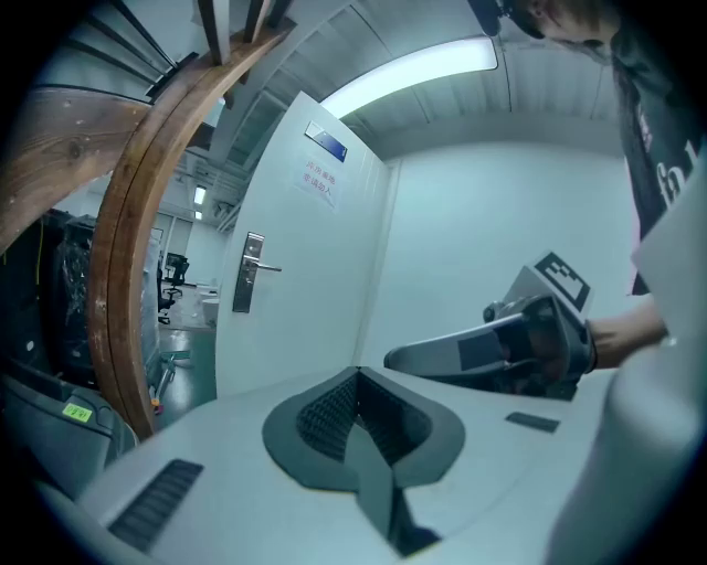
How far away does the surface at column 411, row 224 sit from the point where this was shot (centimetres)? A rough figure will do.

109

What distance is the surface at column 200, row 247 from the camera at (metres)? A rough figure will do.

3.44

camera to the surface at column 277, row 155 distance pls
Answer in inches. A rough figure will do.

24

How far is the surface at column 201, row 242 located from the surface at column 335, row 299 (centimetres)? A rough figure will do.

480

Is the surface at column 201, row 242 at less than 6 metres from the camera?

Yes

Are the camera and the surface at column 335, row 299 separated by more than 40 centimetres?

Yes

